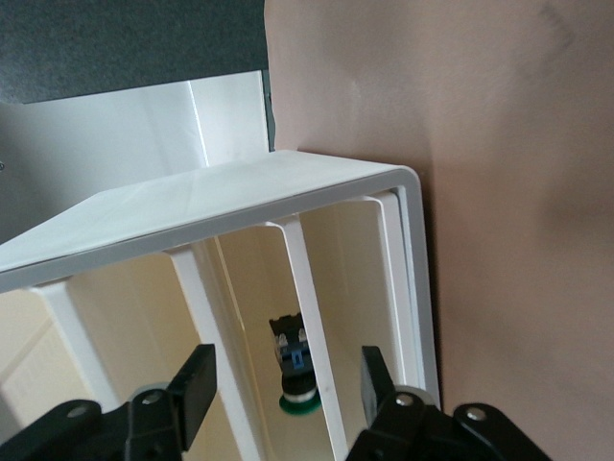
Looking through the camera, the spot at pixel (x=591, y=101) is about 0.133 meters away.
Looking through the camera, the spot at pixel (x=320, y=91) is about 0.403 meters away.
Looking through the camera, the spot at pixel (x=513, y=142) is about 0.171 meters away.
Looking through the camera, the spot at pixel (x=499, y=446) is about 0.091 meters away.
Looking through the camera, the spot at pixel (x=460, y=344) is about 0.253 meters away.
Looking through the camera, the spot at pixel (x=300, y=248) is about 0.239 meters away.
